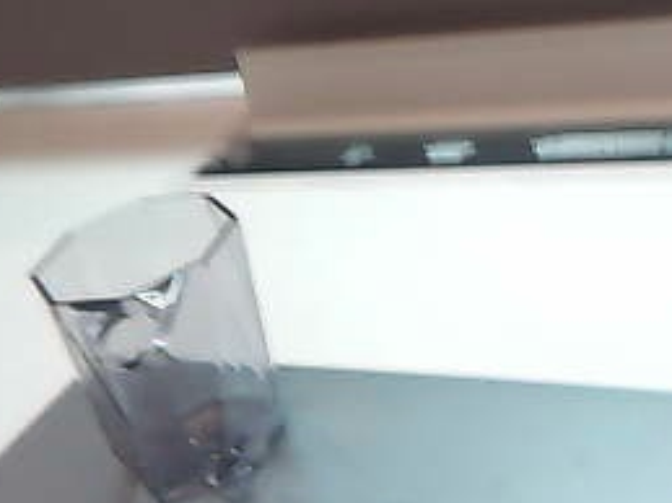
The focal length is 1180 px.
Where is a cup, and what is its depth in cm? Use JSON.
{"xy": [151, 296], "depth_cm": 43.3}
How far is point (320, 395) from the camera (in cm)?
53.1
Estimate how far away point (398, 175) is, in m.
0.764
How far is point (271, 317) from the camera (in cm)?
63.8
